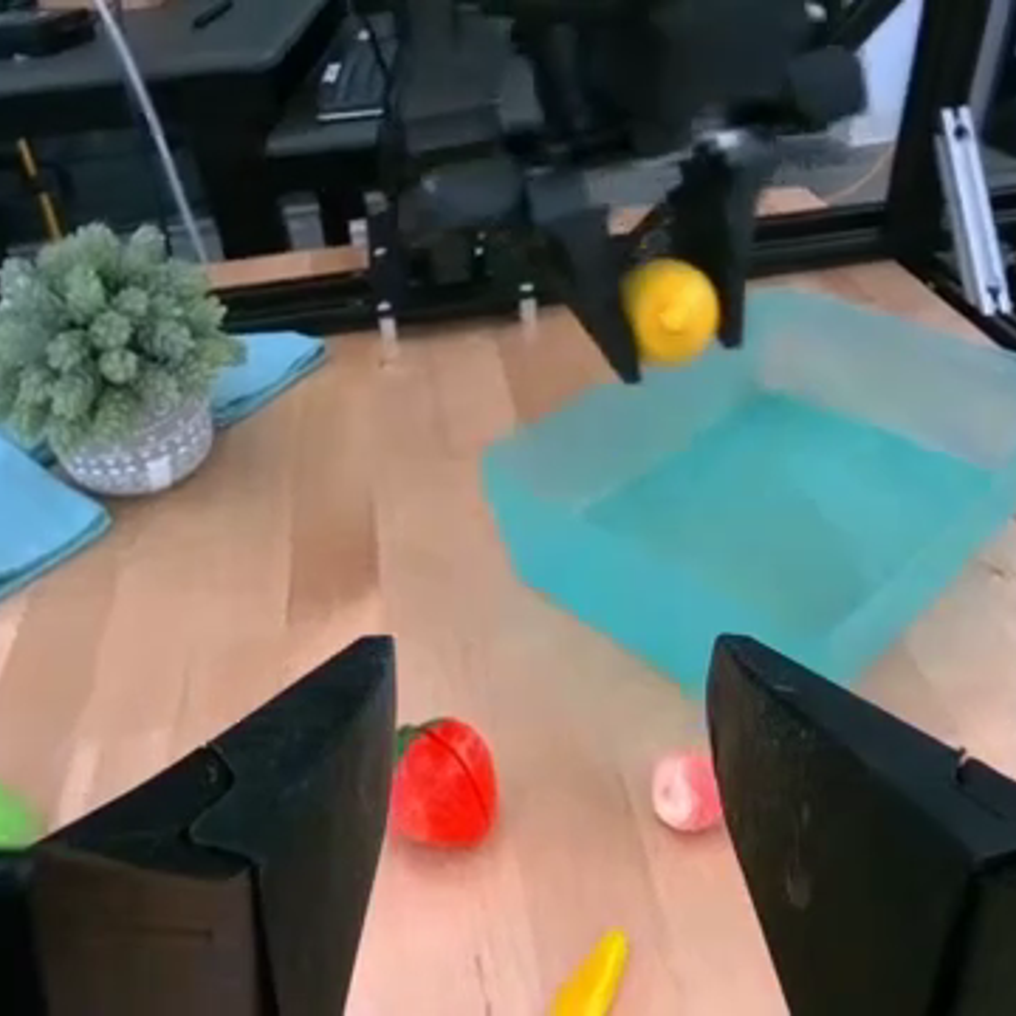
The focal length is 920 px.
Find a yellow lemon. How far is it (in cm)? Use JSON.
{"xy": [670, 294], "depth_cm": 35.8}
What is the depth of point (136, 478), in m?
0.535
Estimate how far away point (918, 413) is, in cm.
52.1
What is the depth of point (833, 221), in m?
0.741
